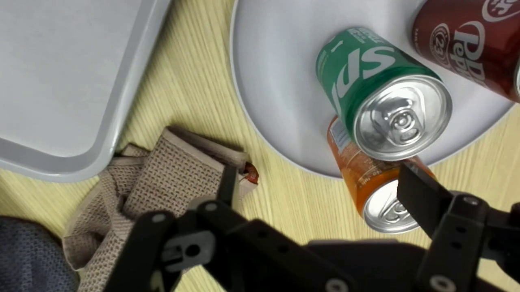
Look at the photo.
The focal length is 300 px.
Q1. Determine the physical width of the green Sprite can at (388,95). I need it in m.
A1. 0.05 m.

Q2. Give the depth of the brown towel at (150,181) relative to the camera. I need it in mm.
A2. 264 mm.

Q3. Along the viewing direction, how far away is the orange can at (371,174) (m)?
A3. 0.20 m.

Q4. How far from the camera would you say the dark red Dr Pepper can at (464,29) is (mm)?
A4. 183 mm.

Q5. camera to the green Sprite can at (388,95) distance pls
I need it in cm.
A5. 16 cm.

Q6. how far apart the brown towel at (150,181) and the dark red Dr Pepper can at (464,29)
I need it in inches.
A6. 10 in.

